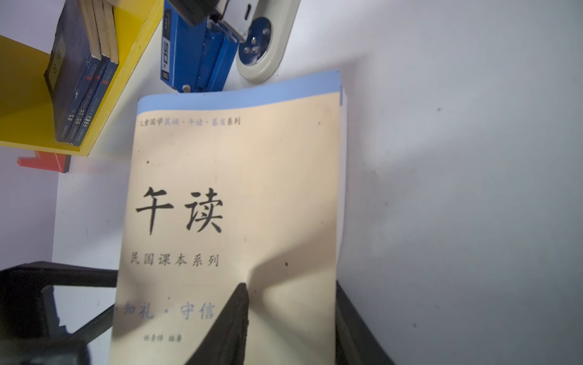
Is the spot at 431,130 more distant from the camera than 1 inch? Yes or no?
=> yes
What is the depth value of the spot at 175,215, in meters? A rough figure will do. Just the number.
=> 0.10
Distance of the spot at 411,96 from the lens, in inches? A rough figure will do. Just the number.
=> 3
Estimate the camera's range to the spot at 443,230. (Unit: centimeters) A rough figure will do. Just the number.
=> 7
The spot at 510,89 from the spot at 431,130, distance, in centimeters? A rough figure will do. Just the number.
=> 2
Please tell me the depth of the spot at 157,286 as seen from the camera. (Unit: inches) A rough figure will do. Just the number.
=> 4
